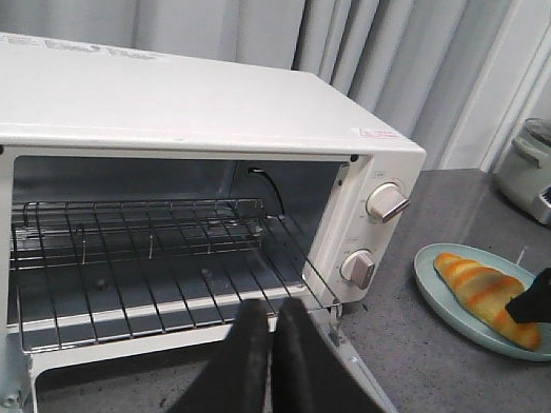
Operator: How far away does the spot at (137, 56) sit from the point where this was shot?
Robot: Roughly 0.479m
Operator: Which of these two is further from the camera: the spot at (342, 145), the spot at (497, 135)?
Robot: The spot at (497, 135)
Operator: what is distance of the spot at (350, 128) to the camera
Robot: Roughly 0.454m
